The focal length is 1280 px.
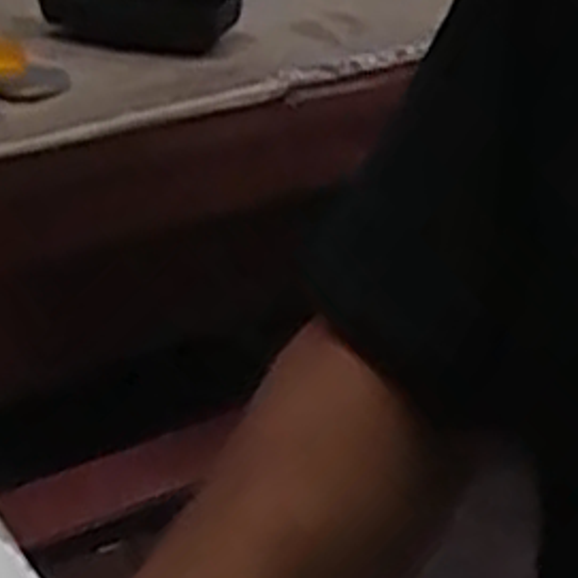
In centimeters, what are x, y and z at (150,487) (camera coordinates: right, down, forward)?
(-13.0, 18.5, 117.8)

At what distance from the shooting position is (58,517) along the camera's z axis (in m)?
1.114

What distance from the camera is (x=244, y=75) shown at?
26.70 inches

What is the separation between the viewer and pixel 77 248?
0.723m

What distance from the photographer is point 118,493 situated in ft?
3.790

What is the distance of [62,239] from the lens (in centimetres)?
71.0

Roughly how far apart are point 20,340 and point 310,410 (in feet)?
1.157

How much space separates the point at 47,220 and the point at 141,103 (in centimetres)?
9.3

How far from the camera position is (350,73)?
690 mm

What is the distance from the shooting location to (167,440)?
119.5cm

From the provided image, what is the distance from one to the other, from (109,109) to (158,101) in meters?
0.024

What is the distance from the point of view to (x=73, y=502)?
3.700ft

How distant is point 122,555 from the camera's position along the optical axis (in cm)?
154.4

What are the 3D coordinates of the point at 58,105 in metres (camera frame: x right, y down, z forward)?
(-0.113, -0.089, 0.635)

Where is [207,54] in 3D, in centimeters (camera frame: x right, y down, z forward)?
(-4.4, -12.5, 70.0)
